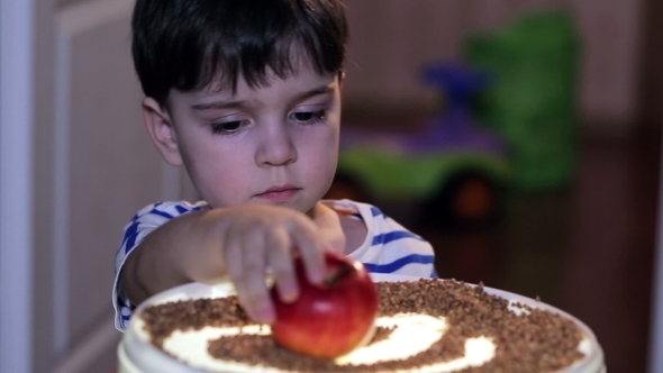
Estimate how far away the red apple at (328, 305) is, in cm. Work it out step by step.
Edge pixels: (271, 297), (378, 297)
True size ≈ 5.5 cm
Size in pixels = 378 - 271 = 107 px
Focal length ≈ 1930 px
Distance from the camera = focal length × true size / size in pixels = 1930 × 5.5 / 107 = 99.2 cm
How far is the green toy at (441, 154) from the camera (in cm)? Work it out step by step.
Edge pixels: (335, 176), (509, 176)
True size ≈ 24.9 cm
Size in pixels = 509 - 335 = 174 px
Distance from the camera = focal length × true size / size in pixels = 1930 × 24.9 / 174 = 276.2 cm
